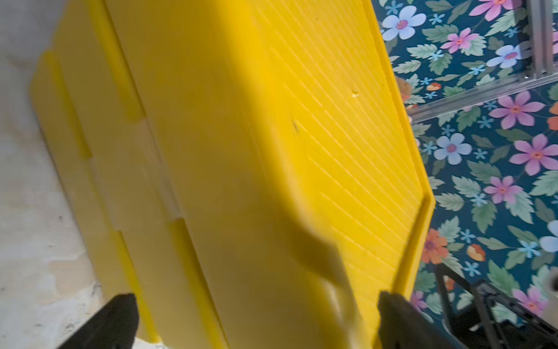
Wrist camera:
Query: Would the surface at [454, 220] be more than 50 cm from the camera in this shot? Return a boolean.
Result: True
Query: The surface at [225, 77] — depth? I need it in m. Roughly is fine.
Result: About 0.09 m
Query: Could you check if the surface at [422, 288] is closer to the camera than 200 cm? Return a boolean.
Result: True
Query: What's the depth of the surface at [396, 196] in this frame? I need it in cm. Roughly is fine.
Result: About 19 cm
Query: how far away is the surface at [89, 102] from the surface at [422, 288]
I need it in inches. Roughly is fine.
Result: About 36 in
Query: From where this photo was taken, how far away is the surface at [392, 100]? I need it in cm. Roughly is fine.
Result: About 23 cm
